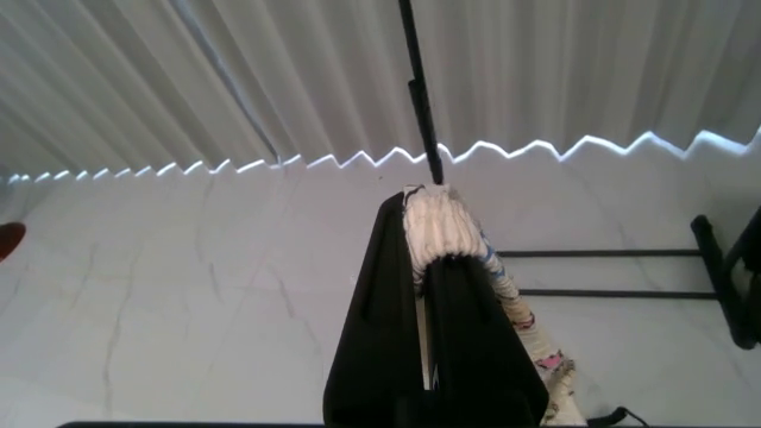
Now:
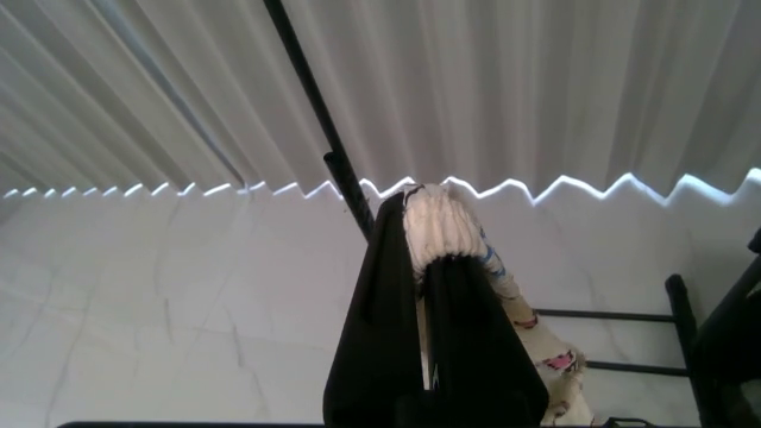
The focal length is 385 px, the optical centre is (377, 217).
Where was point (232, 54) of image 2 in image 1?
[282, 24]
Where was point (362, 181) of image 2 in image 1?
[394, 149]
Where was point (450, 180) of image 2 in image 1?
[479, 144]
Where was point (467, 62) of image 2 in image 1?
[504, 25]
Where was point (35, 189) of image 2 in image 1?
[67, 172]
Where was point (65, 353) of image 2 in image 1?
[115, 317]
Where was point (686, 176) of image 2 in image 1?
[703, 132]
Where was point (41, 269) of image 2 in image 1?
[80, 244]
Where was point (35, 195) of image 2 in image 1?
[67, 178]
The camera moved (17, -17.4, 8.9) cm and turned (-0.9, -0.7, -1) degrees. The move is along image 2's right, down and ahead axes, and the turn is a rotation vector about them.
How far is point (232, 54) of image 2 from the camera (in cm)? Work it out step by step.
In image 1: (282, 24)
Lens distortion: small
With the camera's turn undone = (282, 24) rotated by (0.9, 0.7, 1) degrees = (290, 15)
Shift in x = 290 − 232 = 58 px
Pixels from centre = 290 − 377 = -87 px
Depth = (focal length × move right − pixels from centre × move ahead) / shift = (385 × 17 − (-87) × 8.9) / 58 = (6545 − (-774.3)) / 58 = 7319.3 / 58 = 126.2 cm
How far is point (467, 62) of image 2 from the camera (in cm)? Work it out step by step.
In image 1: (504, 25)
Lens distortion: small
With the camera's turn undone = (504, 25) rotated by (0.9, 0.7, 1) degrees = (514, 19)
Shift in x = 514 − 467 = 47 px
Pixels from centre = 514 − 377 = 137 px
Depth = (focal length × move right − pixels from centre × move ahead) / shift = (385 × 17 − 137 × 8.9) / 47 = (6545 − 1219.3) / 47 = 5325.7 / 47 = 113.3 cm
